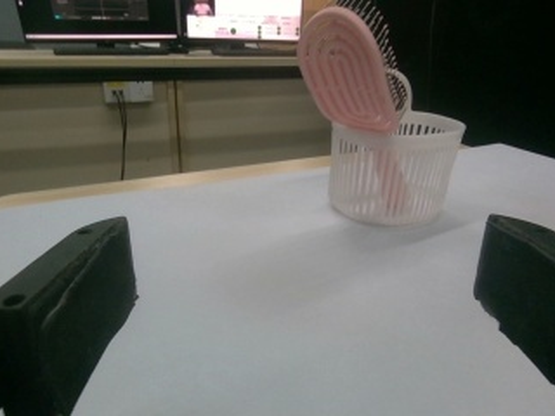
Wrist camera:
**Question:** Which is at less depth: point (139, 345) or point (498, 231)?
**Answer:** Point (498, 231)

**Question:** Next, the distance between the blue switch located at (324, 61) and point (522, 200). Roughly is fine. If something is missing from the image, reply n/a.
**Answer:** n/a

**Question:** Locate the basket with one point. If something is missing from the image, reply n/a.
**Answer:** (392, 169)

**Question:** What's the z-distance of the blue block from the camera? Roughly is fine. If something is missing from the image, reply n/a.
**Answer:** n/a

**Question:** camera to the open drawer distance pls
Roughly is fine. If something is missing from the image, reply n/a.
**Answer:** n/a

